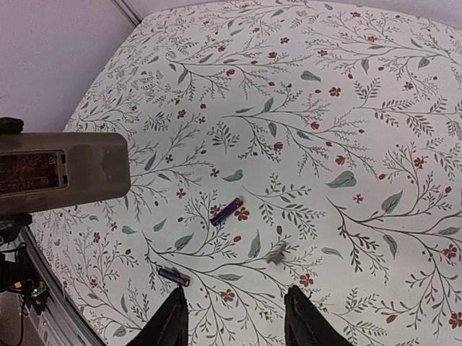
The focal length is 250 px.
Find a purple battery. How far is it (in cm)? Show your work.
Pixel: (236, 203)
Opposite edges: (212, 224), (241, 200)
Apparent span = √((241 − 212)² + (224 − 200)²) = 38 px
Actual span ≈ 4.4 cm
Distance = focal length × actual span / apparent span = 250 × 4.4 / 38 = 28.9 cm
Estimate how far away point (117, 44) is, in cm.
65.4
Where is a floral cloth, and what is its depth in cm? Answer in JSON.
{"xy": [316, 111], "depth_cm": 29.7}
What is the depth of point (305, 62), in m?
0.334
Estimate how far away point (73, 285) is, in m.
0.342
